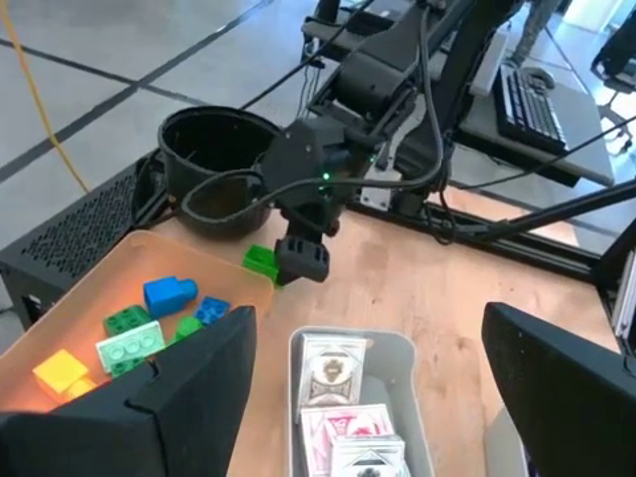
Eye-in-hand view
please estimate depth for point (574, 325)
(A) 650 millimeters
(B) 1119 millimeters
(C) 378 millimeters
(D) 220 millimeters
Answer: A
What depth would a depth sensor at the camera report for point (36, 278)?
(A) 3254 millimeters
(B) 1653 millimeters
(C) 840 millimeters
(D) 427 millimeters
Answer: C
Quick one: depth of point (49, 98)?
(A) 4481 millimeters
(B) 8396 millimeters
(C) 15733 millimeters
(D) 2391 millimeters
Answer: D
